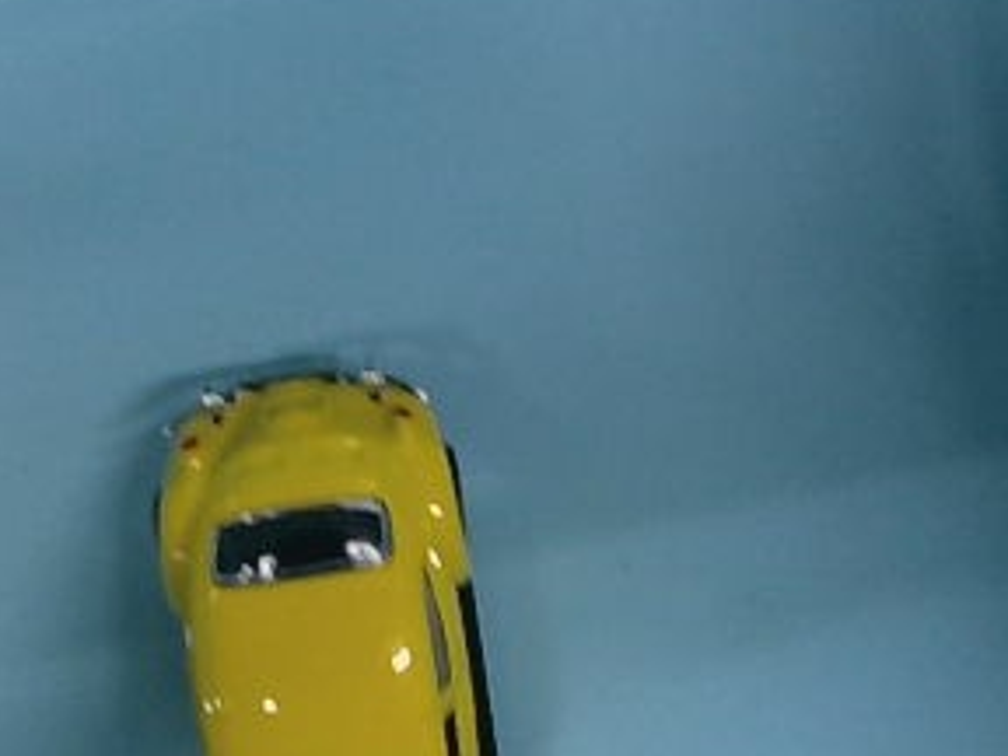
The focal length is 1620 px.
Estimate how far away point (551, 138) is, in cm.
26.3
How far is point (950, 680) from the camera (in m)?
0.27
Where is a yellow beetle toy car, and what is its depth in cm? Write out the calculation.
Pixel: (341, 701)
Edges: (196, 724), (483, 679)
Span in pixels = sqrt((483 - 196)**2 + (724 - 679)**2) = 291 px
Real span ~ 4.3 cm
Distance from the camera = focal length * real span / span in pixels = 1620 * 4.3 / 291 = 23.9 cm
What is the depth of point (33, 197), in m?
0.26
